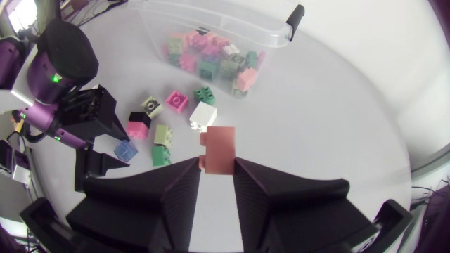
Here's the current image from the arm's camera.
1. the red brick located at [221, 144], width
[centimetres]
1.9 cm
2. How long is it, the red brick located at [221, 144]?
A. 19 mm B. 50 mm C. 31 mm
C
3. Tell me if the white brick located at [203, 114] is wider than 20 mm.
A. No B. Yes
B
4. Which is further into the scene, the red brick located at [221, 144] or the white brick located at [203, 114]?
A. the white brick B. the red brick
A
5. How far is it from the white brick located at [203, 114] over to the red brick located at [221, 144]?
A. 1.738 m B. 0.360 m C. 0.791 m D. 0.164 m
D
